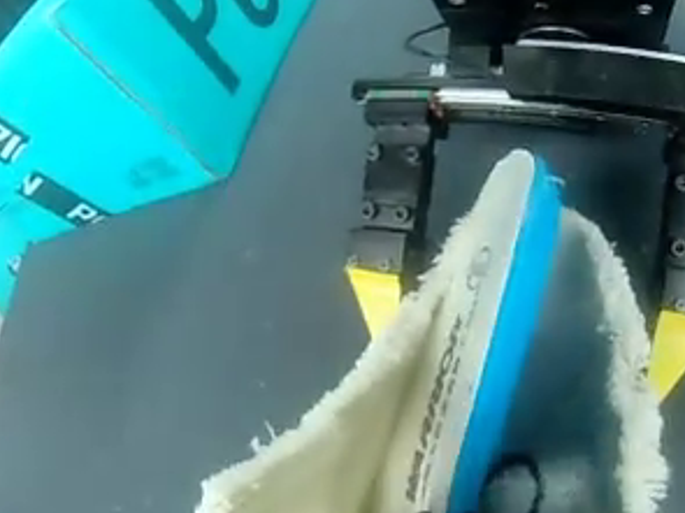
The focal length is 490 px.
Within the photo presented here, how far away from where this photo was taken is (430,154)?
162 millimetres

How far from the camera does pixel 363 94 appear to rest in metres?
0.169

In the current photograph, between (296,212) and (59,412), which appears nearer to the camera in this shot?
(296,212)

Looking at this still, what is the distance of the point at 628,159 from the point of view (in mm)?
184

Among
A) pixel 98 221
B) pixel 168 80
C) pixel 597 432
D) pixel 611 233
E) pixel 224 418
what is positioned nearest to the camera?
pixel 597 432

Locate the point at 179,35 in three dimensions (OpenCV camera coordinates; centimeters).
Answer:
(-9.9, -13.0, 25.5)

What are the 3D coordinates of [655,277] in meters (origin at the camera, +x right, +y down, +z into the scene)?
(0.091, 0.003, 0.123)

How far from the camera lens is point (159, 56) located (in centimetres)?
24.4

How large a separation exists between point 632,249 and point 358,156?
0.473 feet

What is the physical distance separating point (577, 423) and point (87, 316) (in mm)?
316

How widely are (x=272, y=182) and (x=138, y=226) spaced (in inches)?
4.73

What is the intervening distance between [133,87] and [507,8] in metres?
0.189

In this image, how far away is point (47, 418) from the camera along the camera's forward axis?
0.297 m

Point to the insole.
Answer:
(481, 349)

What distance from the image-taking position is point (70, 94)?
0.232m

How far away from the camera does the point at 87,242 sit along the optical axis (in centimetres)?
36.5

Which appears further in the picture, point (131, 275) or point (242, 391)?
point (131, 275)

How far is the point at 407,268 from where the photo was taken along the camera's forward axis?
0.155 meters
